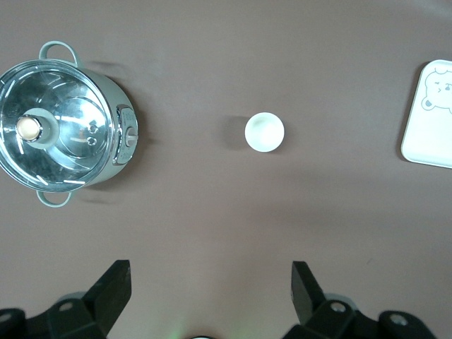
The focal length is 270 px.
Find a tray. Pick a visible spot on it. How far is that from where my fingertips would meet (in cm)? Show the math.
Where the fingertips would meet: at (211, 276), depth ≈ 16.4 cm
Tray: at (431, 120), depth ≈ 59.6 cm
Ahead = object depth - fingertip depth = 59.6 - 16.4 = 43.2 cm
Right of the fingertips ≈ 45.6 cm
Down from the fingertips ≈ -17.7 cm
Distance = √(ahead² + right² + down²) = √(43.2² + 45.6² + (-17.7)²) = 65.3 cm
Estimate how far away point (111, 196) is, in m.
0.654
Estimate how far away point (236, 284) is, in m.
0.678
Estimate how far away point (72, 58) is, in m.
0.606
